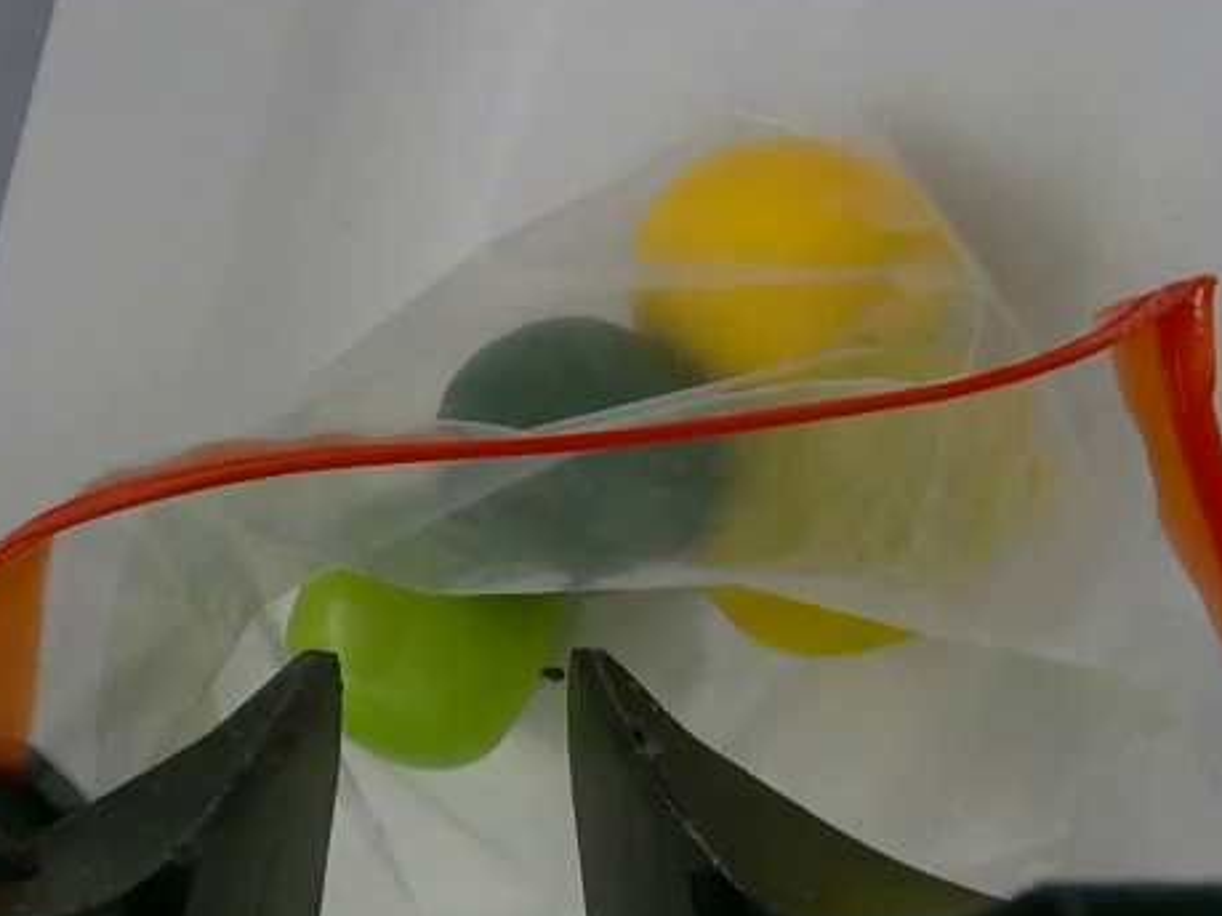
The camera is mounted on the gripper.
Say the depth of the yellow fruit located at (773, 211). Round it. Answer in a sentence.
Relative to the camera, the yellow fruit located at (773, 211) sits at a depth of 24 centimeters.

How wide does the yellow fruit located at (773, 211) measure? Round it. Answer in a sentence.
The yellow fruit located at (773, 211) is approximately 7 centimeters in width.

